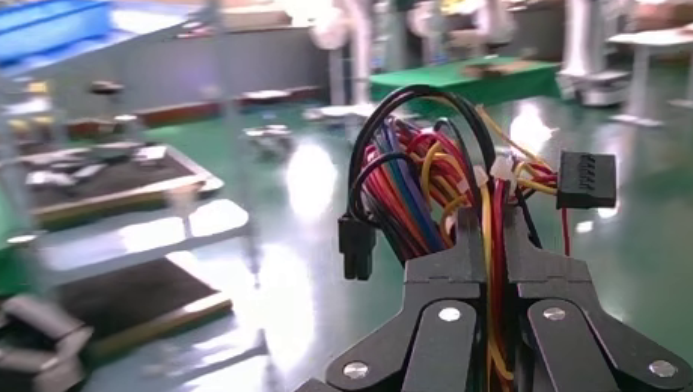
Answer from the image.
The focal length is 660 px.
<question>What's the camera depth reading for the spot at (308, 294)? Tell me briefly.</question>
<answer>Roughly 2.85 m.</answer>
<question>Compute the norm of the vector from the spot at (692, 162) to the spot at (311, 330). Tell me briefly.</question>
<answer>Straight line: 2.99 m.</answer>
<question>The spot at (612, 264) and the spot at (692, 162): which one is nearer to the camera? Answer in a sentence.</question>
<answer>That's the spot at (612, 264).</answer>
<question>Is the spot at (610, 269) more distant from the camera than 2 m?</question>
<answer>Yes.</answer>
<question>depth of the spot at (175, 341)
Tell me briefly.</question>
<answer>Close to 1.86 m.</answer>
